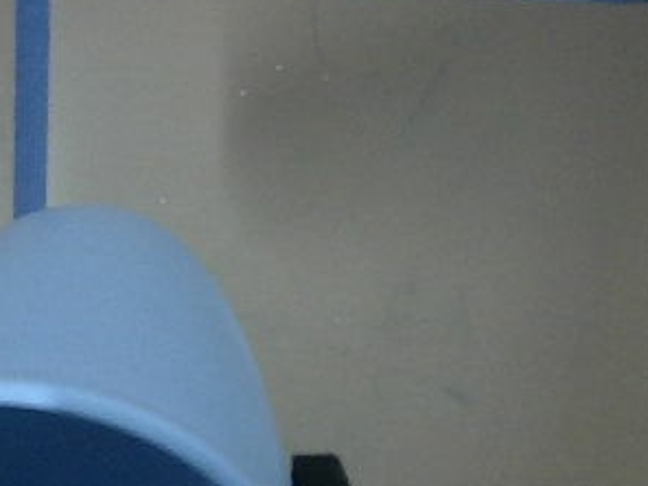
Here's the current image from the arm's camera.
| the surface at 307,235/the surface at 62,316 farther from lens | the surface at 307,235 |
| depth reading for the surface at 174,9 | 27.9cm |
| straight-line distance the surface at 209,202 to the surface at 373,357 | 6.8cm |
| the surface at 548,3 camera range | 28.3cm |
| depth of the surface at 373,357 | 31.1cm |
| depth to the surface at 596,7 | 28.4cm |
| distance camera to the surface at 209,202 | 29.5cm |
